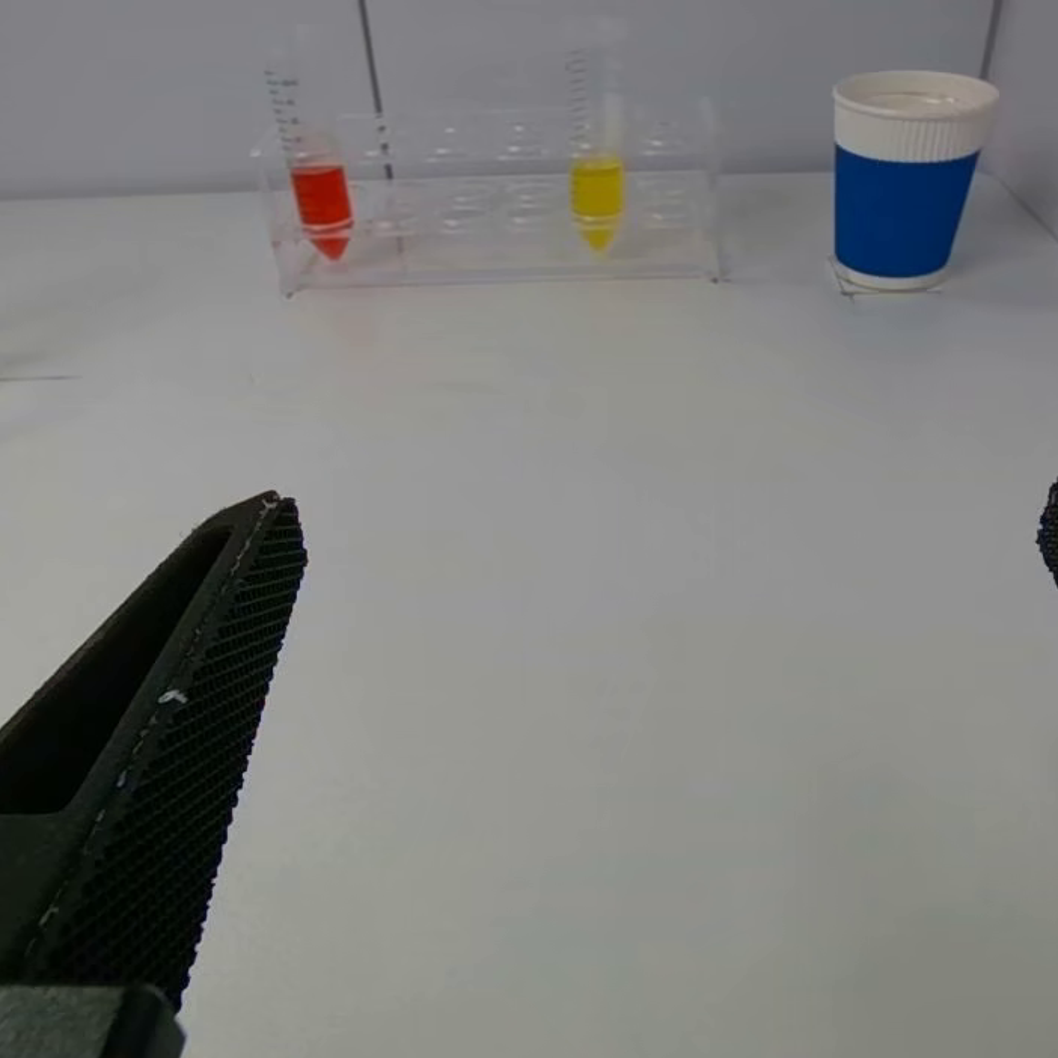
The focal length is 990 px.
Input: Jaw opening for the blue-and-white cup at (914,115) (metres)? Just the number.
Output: 0.063
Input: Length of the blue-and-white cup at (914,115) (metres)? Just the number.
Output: 0.108
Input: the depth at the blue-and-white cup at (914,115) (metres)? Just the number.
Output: 0.445
